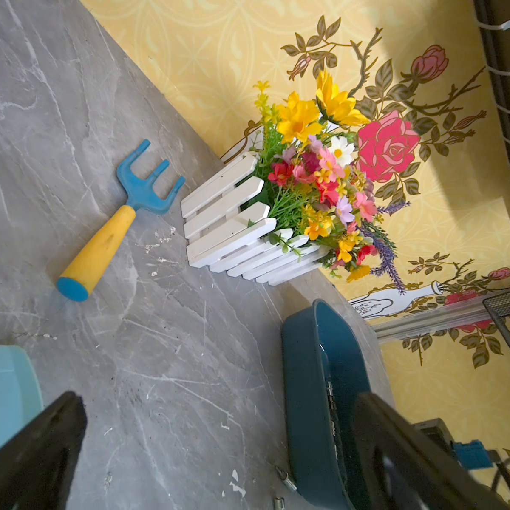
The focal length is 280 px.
### Quick sanity check: is the yellow handle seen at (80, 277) closer than 3 inches to the end effector tips?
A) Yes B) No
B)

